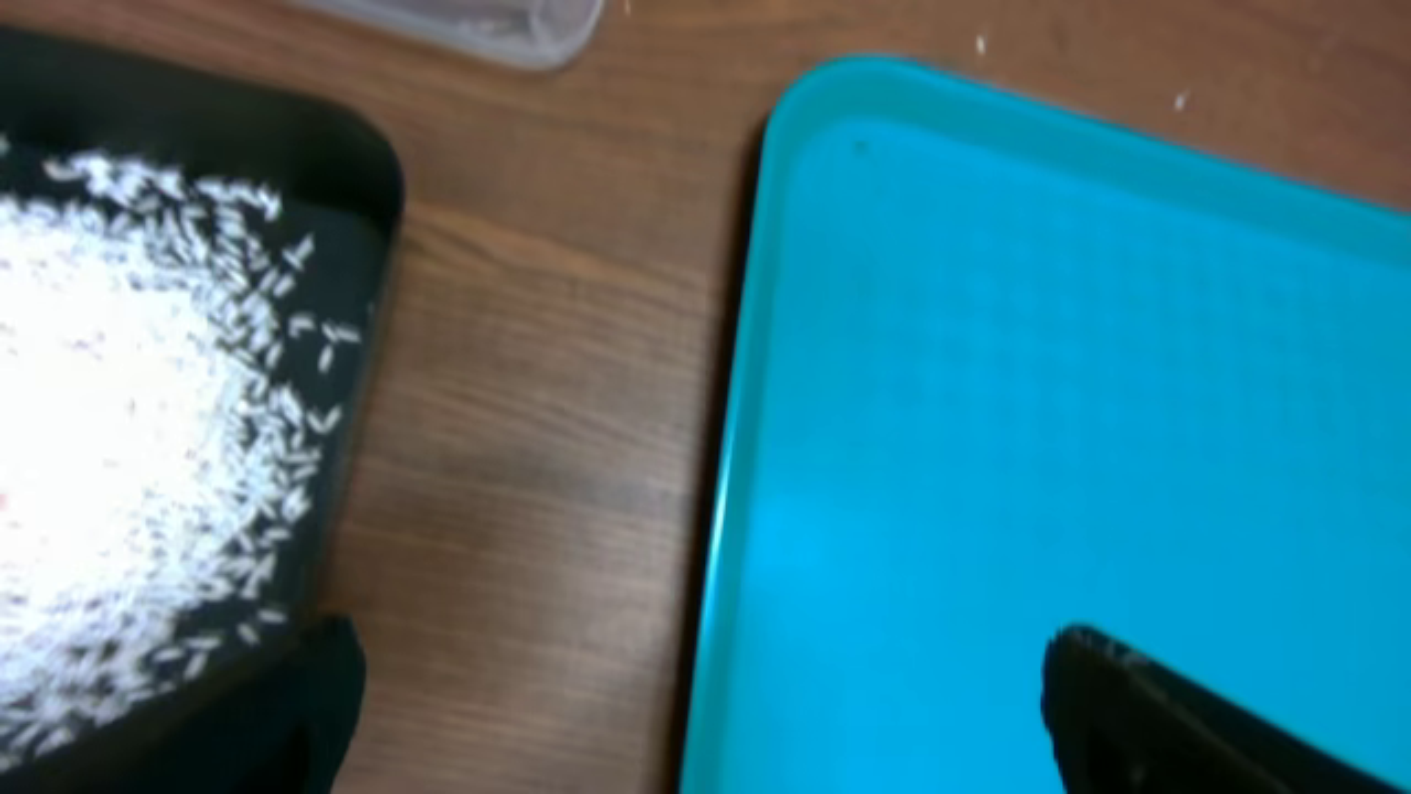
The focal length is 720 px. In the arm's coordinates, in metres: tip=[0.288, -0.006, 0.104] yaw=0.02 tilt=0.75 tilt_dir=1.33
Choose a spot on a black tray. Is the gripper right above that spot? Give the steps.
Black tray: at (91, 98)
Spot straight below the gripper: (611, 618)
Offset right in the image: about -0.143 m
Offset up in the image: about 0.130 m
Image right, in the arm's axes = (cos(yaw), sin(yaw)) = (cos(0.02), sin(0.02)) = (1.000, 0.020)
Image up, in the arm's axes = (-sin(yaw), cos(yaw)) = (-0.020, 1.000)
Move = offset right * image right + offset up * image up = -0.143 * (1.000, 0.020) + 0.130 * (-0.020, 1.000) = (-0.146, 0.127) m
Target = tip + move = (0.288, -0.006) + (-0.146, 0.127) = (0.142, 0.121) m
Length of the move = sqrt((-0.146)^2 + 0.127^2) = 0.194 m
Lined up (within 0.02 m)? 0.194 >= 0.02, so no
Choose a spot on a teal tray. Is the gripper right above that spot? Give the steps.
Teal tray: at (1070, 417)
Spot straight below the gripper: (611, 618)
Offset right in the image: about 0.157 m
Offset up in the image: about 0.068 m
Image right, in the arm's axes = (cos(yaw), sin(yaw)) = (cos(0.02), sin(0.02)) = (1.000, 0.020)
Image up, in the arm's axes = (-sin(yaw), cos(yaw)) = (-0.020, 1.000)
Move = offset right * image right + offset up * image up = 0.157 * (1.000, 0.020) + 0.068 * (-0.020, 1.000) = (0.156, 0.071) m
Target = tip + move = (0.288, -0.006) + (0.156, 0.071) = (0.444, 0.065) m
Length of the move = sqrt(0.156^2 + 0.071^2) = 0.171 m
Lined up (within 0.02 m)? 0.171 >= 0.02, so no
